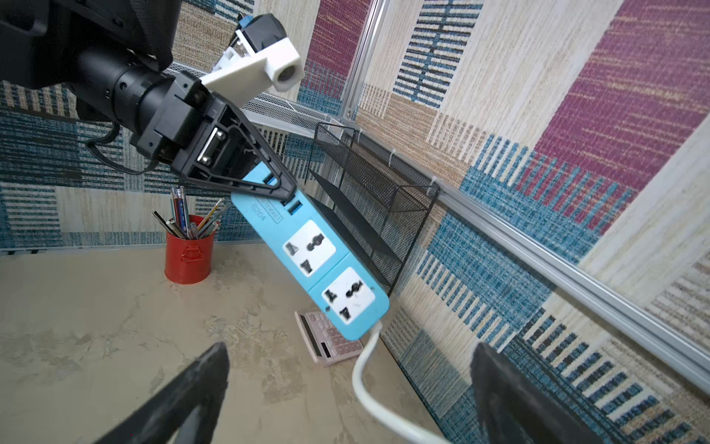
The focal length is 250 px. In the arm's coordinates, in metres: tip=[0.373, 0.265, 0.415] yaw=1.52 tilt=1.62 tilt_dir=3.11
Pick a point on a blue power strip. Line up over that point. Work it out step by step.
Blue power strip: pixel (326, 261)
Where the gripper would land: below the picture
Offset right in the picture ~ -0.011 m
Offset up in the picture ~ 0.111 m
Picture right, in the arm's axes = (cos(yaw), sin(yaw)) = (cos(1.52), sin(1.52)) = (0.051, 0.999)
Picture up, in the arm's axes = (-sin(yaw), cos(yaw)) = (-0.999, 0.051)
Move = offset right * picture right + offset up * picture up = -0.011 * (0.051, 0.999) + 0.111 * (-0.999, 0.051) = (-0.111, -0.005) m
New position = tip + move = (0.373, 0.265) + (-0.111, -0.005) = (0.262, 0.260) m
Distance to move = sqrt((-0.111)**2 + (-0.005)**2) = 0.111 m
Lined up before moving (within 0.02 m)? 0.111 >= 0.02, so no
